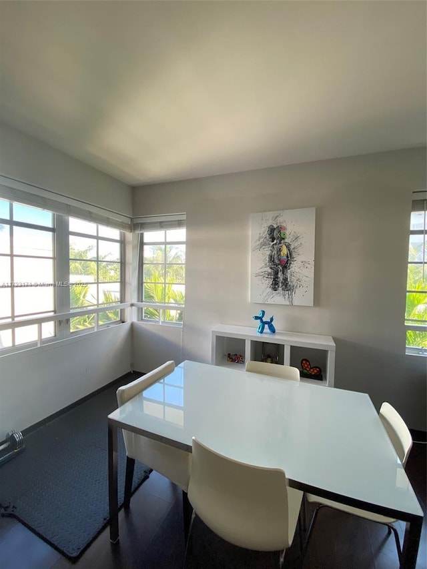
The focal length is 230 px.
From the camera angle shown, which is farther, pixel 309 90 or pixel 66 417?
pixel 66 417

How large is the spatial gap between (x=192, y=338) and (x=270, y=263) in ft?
4.28

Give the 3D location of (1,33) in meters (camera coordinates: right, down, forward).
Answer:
(-0.99, -1.17, 1.09)

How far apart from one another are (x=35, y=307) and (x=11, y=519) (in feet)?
4.72

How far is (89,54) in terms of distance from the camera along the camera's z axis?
3.89 ft

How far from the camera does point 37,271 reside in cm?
211

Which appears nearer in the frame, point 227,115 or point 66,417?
point 227,115

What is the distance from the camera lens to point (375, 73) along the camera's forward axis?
1.27 m

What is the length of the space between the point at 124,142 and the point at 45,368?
214 cm

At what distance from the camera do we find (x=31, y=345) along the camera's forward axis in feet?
6.82

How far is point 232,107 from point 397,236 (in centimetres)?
179

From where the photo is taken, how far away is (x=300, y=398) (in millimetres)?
1337

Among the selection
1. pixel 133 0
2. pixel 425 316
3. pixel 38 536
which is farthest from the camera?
pixel 425 316

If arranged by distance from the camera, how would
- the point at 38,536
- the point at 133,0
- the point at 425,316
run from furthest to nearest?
the point at 425,316 > the point at 38,536 > the point at 133,0

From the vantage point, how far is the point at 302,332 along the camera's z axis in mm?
2387

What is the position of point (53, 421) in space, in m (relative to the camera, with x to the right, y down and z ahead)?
(-1.51, 1.30, 2.19)

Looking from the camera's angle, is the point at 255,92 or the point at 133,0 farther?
the point at 255,92

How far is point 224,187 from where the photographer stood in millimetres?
2660

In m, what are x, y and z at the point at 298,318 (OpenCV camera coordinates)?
(0.88, 0.35, 2.40)

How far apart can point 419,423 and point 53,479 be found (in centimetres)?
302

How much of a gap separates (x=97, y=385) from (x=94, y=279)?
1.23 m

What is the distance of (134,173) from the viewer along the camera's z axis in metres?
2.66

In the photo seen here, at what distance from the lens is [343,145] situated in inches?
78.9
